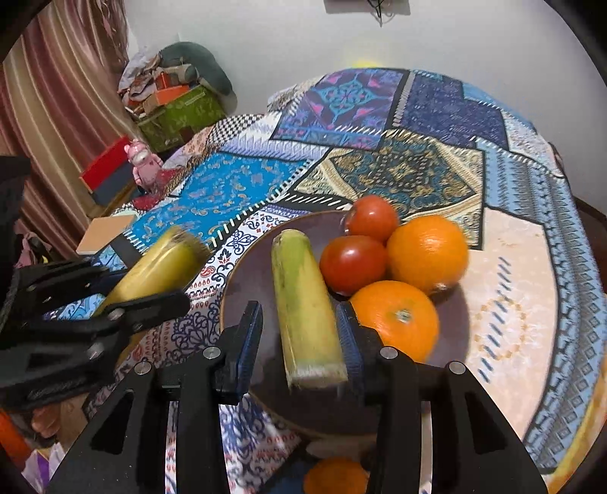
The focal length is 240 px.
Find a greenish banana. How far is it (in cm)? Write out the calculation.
Position in the image: (304, 300)
Opposite edges: (277, 314), (332, 304)
Span in the image = √((332 − 277)² + (314 − 304)²) = 56 px
True span ≈ 3.5 cm
Distance from the camera = focal length × true span ÷ span in the image = 240 × 3.5 ÷ 56 = 15.0 cm
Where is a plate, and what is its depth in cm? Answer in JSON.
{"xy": [250, 274], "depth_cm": 18.5}
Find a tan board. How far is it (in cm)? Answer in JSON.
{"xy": [106, 232], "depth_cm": 48.9}
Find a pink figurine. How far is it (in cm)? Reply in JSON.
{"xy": [144, 163], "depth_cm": 72.4}
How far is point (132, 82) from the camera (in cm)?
105.5
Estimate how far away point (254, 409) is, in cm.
13.2
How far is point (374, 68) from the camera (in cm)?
38.3
